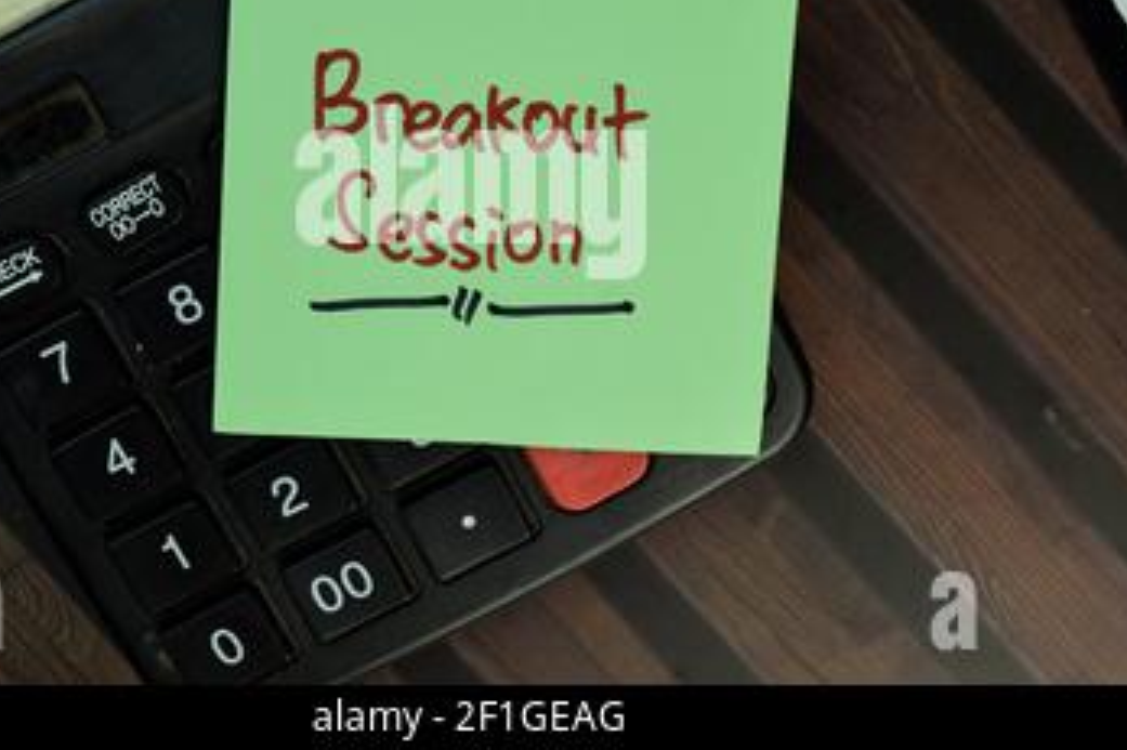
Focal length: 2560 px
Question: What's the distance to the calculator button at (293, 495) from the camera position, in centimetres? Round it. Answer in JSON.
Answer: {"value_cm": 36}

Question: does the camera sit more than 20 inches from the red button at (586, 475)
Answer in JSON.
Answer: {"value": false}

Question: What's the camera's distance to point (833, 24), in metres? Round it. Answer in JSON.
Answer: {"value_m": 0.38}

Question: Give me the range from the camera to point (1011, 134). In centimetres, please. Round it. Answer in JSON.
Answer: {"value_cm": 38}

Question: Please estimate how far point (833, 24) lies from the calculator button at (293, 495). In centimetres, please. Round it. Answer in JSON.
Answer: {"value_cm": 10}

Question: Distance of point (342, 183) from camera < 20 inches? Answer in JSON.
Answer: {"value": true}

